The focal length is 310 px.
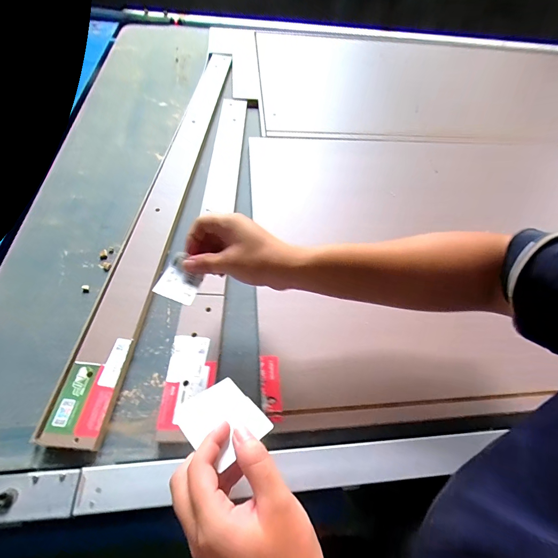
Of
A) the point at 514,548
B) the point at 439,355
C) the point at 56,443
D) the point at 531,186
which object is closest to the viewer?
the point at 514,548

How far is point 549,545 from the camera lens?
17.0 centimetres

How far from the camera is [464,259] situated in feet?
1.055

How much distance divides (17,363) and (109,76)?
755mm

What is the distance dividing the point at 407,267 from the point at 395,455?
0.217 meters

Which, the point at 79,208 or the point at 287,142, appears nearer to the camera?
the point at 79,208

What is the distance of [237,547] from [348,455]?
0.190 m

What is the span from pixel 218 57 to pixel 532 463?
1046 millimetres

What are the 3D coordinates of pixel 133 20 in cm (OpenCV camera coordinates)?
(-46.2, -82.4, 97.3)

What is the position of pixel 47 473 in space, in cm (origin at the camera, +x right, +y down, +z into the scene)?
(-23.8, 20.0, 31.4)

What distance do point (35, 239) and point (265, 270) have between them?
0.415m

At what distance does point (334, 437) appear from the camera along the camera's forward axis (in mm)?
368

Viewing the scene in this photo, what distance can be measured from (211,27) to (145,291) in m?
0.937

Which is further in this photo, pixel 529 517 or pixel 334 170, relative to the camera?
pixel 334 170

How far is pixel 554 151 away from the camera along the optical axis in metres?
0.808

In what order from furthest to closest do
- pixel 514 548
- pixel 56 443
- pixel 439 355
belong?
pixel 439 355
pixel 56 443
pixel 514 548

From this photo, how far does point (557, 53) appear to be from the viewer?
1077 mm

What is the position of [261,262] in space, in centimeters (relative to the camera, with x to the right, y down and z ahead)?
(-1.8, -1.7, 31.3)

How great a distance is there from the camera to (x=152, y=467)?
1.078 feet

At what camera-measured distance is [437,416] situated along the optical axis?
38.1cm

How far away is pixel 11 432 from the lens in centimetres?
34.5

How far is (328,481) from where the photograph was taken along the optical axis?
33.4cm
